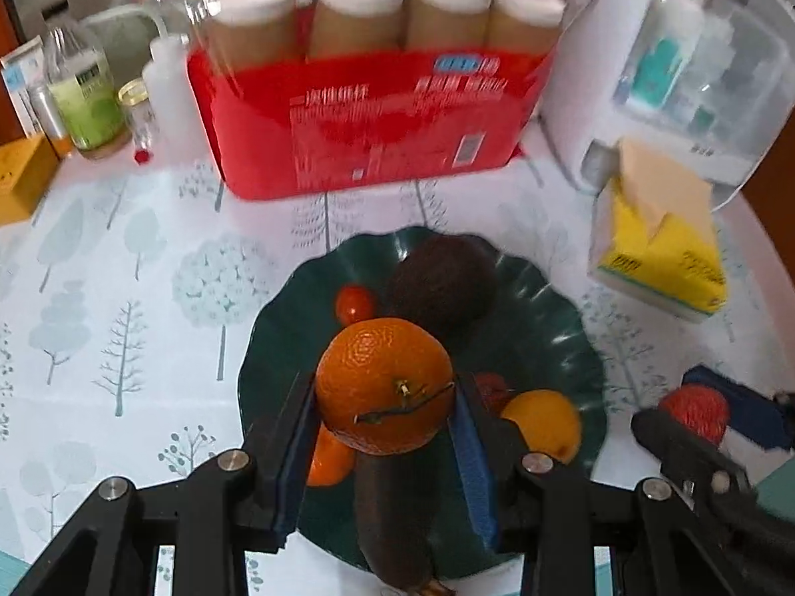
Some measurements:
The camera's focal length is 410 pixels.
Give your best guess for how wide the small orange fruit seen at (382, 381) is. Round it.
Something like 4 centimeters.

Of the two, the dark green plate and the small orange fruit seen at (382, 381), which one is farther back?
The dark green plate is further.

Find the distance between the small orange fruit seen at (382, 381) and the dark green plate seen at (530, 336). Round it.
Somewhere around 21 centimeters.

